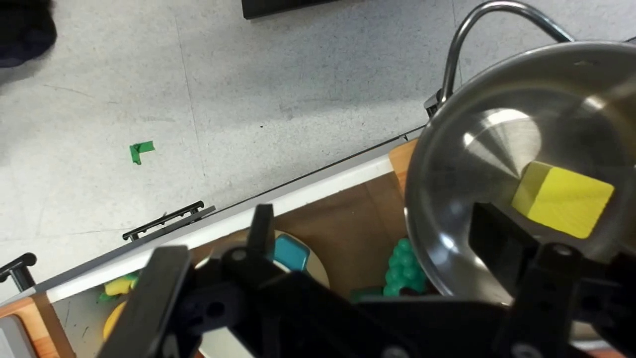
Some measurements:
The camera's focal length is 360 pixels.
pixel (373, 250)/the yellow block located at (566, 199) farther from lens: Pixel (373, 250)
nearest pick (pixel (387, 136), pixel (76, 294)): Pixel (76, 294)
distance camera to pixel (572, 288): 9 cm
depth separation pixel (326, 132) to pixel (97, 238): 19 cm
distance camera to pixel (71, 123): 100 cm
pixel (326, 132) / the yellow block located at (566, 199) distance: 67 cm
